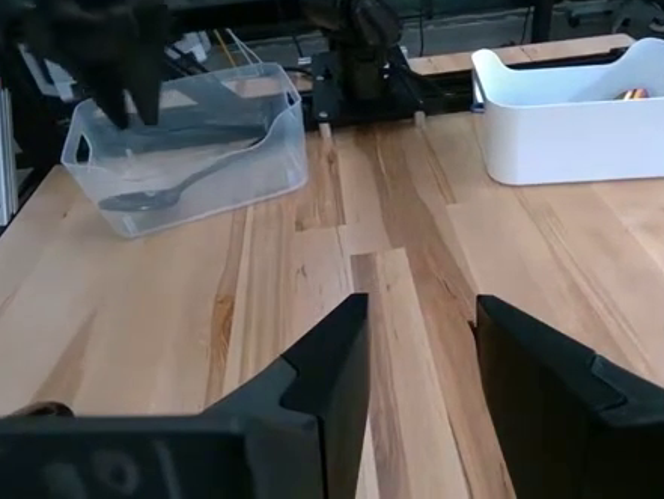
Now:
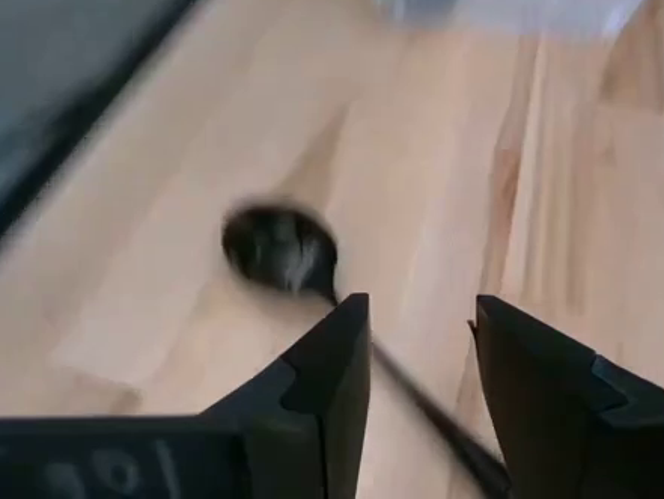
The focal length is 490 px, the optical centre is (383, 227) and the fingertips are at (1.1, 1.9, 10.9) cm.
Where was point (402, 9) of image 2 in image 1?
[133, 224]
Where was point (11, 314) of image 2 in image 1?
out of view
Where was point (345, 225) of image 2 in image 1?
[94, 400]
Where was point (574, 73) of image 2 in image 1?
[274, 219]
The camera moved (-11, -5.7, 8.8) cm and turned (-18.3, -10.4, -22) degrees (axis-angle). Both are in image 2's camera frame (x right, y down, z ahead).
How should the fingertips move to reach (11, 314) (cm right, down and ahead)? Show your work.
In image 1: out of view, so can't triangulate
Depth ≈ 20.7 cm
Right of the camera ≈ -15.9 cm
Down from the camera ≈ 3.7 cm
From the fingertips = (right, down, depth) − fingertips = (-15.9, 3.7, 20.7) − (1.1, 1.9, 10.9) = (-17.0, 1.8, 9.8) cm
Would closing now pinch that exact spot? no
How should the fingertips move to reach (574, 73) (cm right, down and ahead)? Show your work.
In image 1: (274, 219)
Lens distortion: small
With the camera's turn undone = (274, 219) rotated by (18.3, 10.4, 22) degrees = (401, 36)
Disparity in x = 401 − 574 = -173 px
Pixels from centre = 401 − 383 = 18 px
Depth = (focal length × move right − pixels from centre × move ahead) ÷ disparity = (490 × (-11) − 18 × 8.8) ÷ (-173) = (-5390 − 158.4) ÷ (-173) = -5548.4 ÷ (-173) = 32.1 cm
Right of the camera = (x − centre x) × depth ÷ focal length = (574 − 383) × 32.1 ÷ 490 = 12.5 cm
Down from the camera = (y − centre y) × depth ÷ focal length = (73 − 227) × 32.1 ÷ 490 = -10.1 cm
From the fingertips = (right, down, depth) − fingertips = (12.5, -10.1, 32.1) − (1.1, 1.9, 10.9) = (11.4, -12.0, 21.2) cm
Would closing now pinch that exact spot? no
